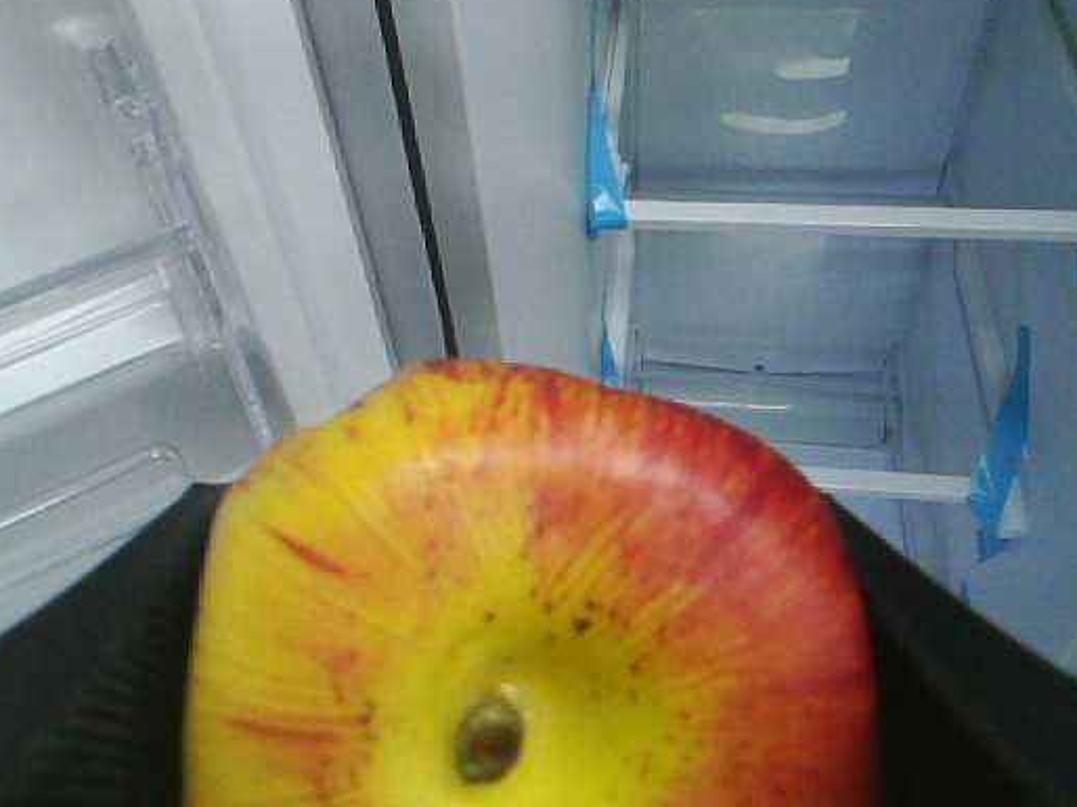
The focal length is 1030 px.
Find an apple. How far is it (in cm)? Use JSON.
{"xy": [529, 613], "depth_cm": 8.6}
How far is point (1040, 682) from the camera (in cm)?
7.8
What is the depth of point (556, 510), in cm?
8.7
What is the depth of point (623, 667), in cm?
8.1
